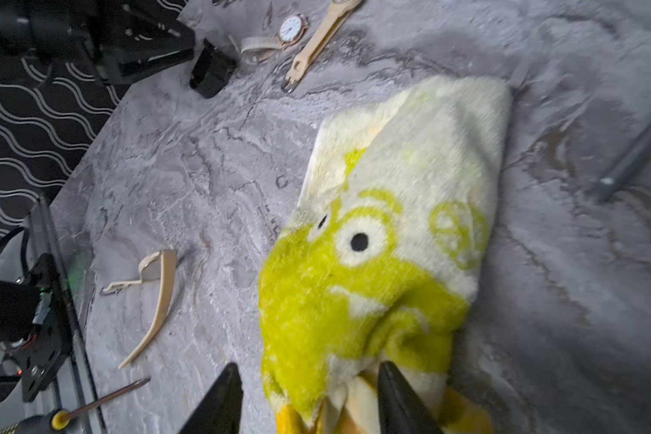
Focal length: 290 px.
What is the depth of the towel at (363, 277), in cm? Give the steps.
True size ~ 11.0 cm
Edge pixels: (260, 272), (478, 283)
Size in the image = sqrt((478 - 260)**2 + (283 - 272)**2) = 218 px
Distance from the camera = focal length * true size / size in the image = 290 * 11.0 / 218 = 14.6 cm
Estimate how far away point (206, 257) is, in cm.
26.4
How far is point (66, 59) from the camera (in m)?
0.27
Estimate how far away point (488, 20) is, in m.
0.21
